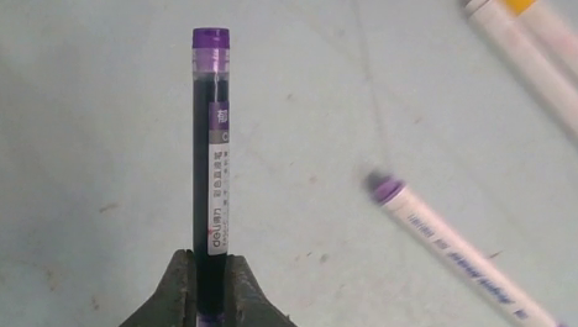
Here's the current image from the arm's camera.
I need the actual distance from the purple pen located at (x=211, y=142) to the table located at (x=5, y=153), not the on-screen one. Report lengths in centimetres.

Around 11.1 centimeters

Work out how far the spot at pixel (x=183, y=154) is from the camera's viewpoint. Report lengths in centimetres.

Around 21.5 centimeters

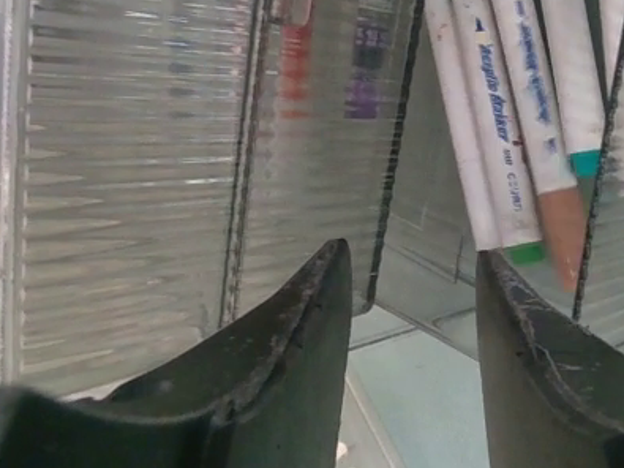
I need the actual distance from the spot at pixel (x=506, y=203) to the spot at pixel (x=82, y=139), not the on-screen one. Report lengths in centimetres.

Around 13.0 centimeters

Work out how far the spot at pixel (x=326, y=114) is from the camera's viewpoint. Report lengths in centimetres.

Around 17.5 centimeters

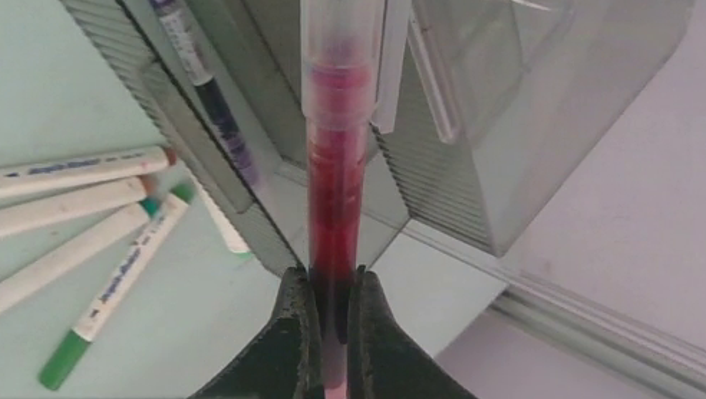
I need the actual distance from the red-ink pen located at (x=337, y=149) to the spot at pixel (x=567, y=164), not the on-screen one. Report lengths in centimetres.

Around 22.3 centimeters

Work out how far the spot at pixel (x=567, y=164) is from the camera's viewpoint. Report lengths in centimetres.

Around 29.5 centimeters

